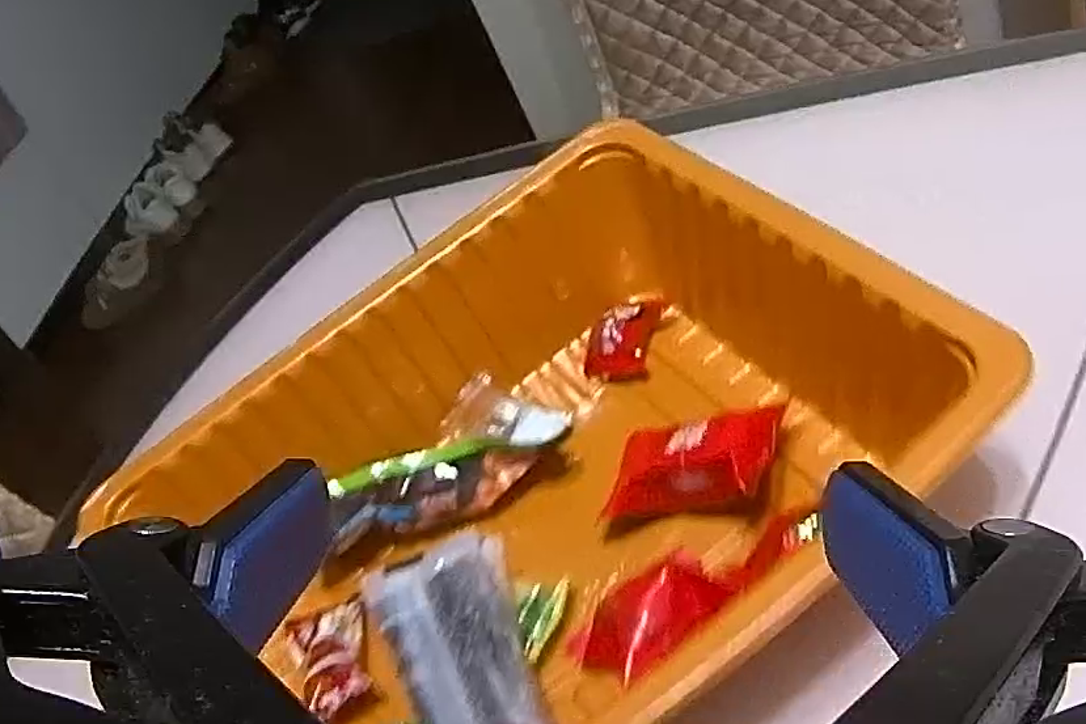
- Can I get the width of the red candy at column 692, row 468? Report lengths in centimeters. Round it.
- Around 3 cm across.
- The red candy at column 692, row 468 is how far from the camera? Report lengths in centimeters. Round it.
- Depth: 31 cm.
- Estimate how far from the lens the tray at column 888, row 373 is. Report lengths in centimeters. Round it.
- About 30 cm from the camera.
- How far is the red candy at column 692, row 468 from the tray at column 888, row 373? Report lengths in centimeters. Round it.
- roughly 7 cm
